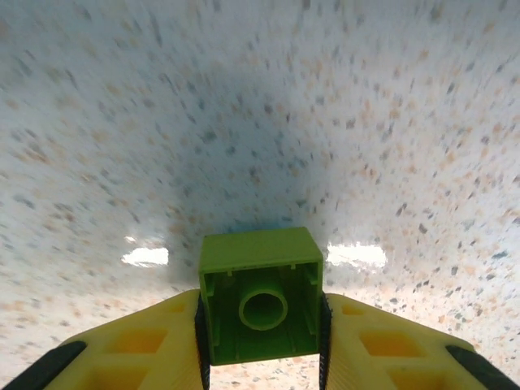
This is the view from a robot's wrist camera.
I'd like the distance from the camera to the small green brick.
4 inches
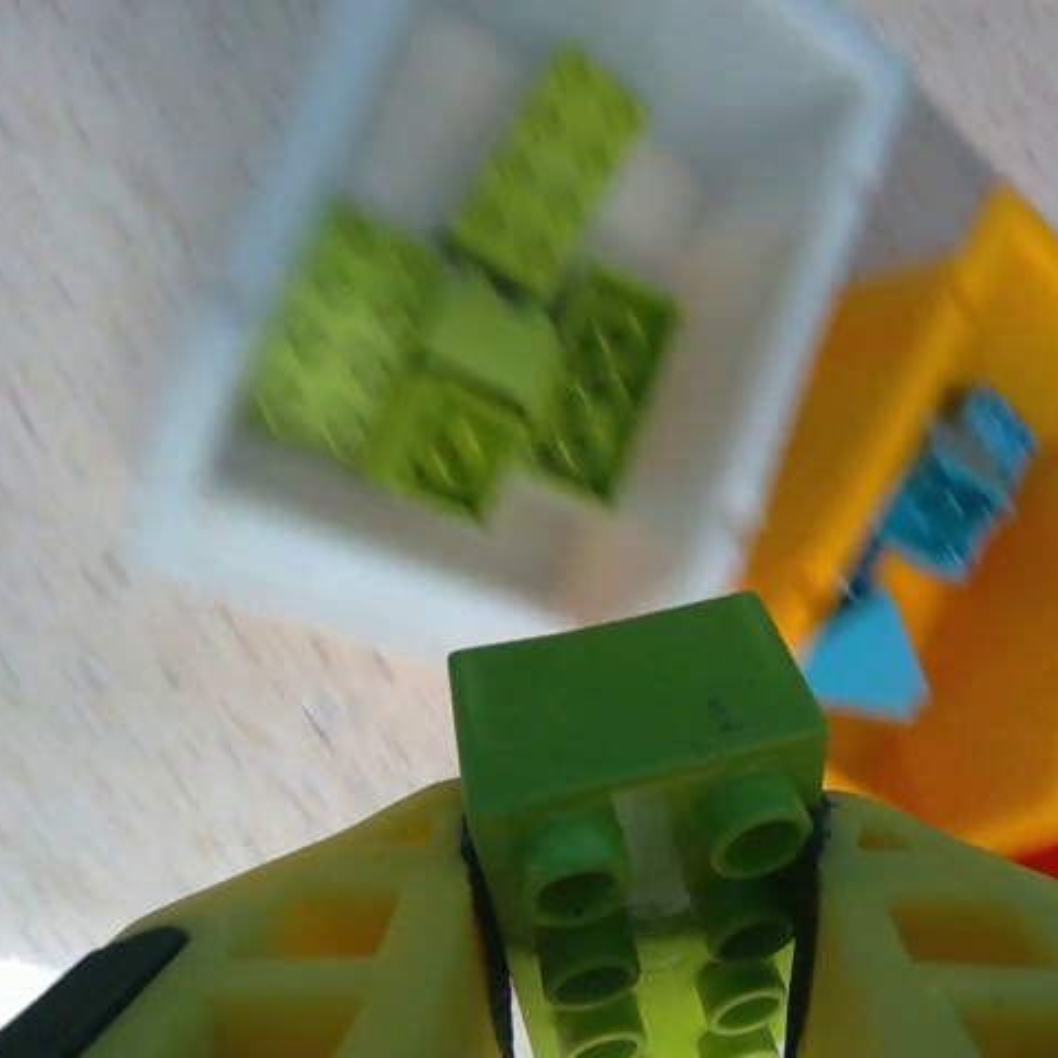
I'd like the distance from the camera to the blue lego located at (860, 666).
11 inches
